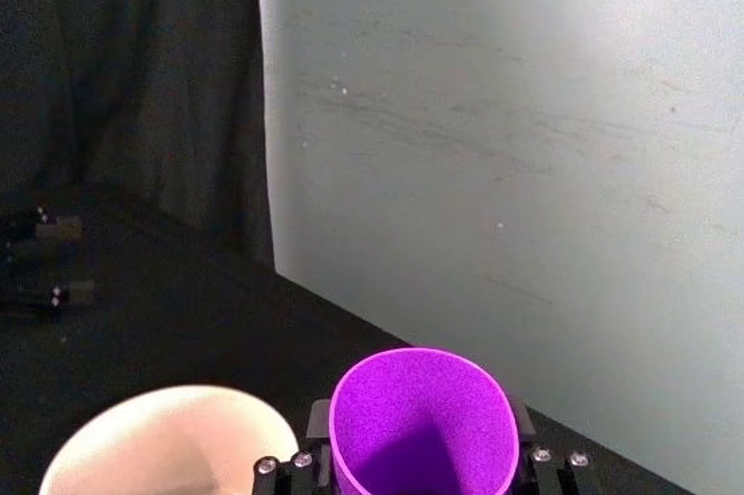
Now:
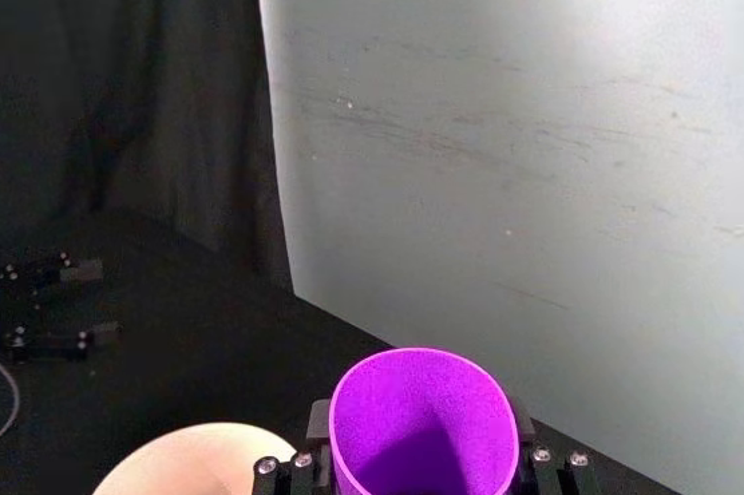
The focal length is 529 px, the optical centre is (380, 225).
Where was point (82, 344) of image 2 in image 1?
[55, 301]
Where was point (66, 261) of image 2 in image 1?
[43, 216]
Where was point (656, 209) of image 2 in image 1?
[650, 204]
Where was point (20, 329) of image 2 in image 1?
out of view
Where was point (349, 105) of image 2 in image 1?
[344, 90]
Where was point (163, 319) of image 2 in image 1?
[142, 291]
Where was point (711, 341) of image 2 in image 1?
[698, 340]
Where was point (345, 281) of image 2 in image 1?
[330, 272]
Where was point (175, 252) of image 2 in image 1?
[158, 227]
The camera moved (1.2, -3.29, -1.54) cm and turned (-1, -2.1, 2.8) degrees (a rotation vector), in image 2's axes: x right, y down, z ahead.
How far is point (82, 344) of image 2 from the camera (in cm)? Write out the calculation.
Match in image 1: (55, 301)
Lens distortion: small
Corrected for the turn = (55, 301) rotated by (1, 2.1, -2.8) degrees = (86, 305)
Disparity in y = 305 - 344 = -39 px
Pixels from centre = 305 - 225 = 80 px
Depth = (focal length × move down - pixels from centre × move ahead) / disparity = (529 × (-3.29) - 80 × (-1.54)) / (-39) = (-1740.41 - (-123.2)) / (-39) = -1617.21 / (-39) = 41.5 cm
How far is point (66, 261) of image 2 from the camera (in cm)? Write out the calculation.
Match in image 1: (43, 216)
Lens distortion: small
Corrected for the turn = (43, 216) rotated by (1, 2.1, -2.8) degrees = (69, 223)
Disparity in y = 223 - 261 = -38 px
Pixels from centre = 223 - 225 = -2 px
Depth = (focal length × move down - pixels from centre × move ahead) / disparity = (529 × (-3.29) - (-2) × (-1.54)) / (-38) = (-1740.41 - 3.08) / (-38) = -1743.49 / (-38) = 45.9 cm
